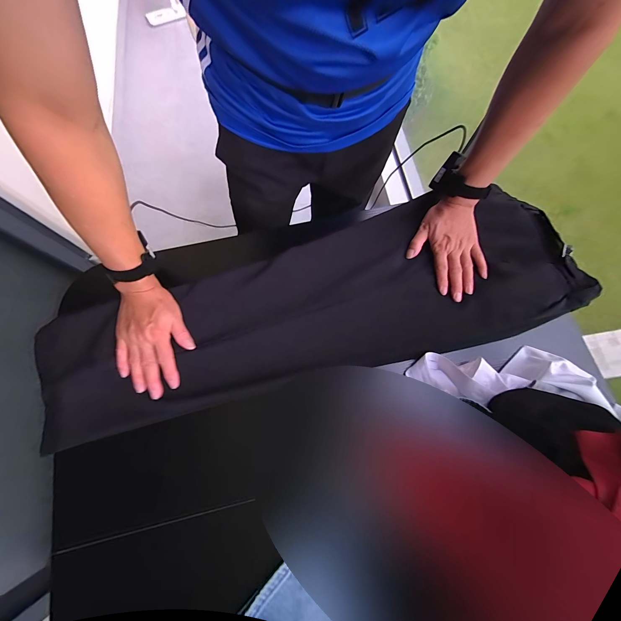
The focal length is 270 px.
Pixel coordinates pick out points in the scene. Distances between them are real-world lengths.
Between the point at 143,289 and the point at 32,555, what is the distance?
7.888ft

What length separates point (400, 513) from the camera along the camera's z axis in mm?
522

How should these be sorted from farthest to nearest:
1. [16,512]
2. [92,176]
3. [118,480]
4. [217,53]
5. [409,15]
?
[16,512]
[118,480]
[217,53]
[92,176]
[409,15]

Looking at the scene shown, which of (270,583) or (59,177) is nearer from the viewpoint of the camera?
(59,177)

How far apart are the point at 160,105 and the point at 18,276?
1385 millimetres

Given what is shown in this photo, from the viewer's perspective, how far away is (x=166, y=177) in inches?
63.05

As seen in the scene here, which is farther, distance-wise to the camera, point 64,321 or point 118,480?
point 118,480

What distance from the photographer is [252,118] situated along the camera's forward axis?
0.428 metres

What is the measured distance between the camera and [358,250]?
0.540 metres

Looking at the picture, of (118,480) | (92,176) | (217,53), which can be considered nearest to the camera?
(92,176)

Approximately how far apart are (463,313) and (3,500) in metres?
2.583

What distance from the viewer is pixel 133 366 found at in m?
0.441

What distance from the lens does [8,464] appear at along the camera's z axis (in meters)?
1.602

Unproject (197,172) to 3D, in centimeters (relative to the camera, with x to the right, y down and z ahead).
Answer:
(-68.7, -83.4, 164.0)

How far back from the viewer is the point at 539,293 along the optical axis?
1.567 feet

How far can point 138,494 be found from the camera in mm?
619

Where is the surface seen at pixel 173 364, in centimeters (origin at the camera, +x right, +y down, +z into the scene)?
(-22.6, 8.9, 44.8)

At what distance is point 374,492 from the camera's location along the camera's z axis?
0.575 metres

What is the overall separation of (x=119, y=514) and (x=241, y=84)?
851 millimetres

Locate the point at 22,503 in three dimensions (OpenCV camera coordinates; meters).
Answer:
(-1.747, 1.168, 1.643)

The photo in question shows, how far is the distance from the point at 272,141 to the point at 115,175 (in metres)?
0.260

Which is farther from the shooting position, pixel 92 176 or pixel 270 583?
pixel 270 583

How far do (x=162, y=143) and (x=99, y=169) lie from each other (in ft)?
5.523
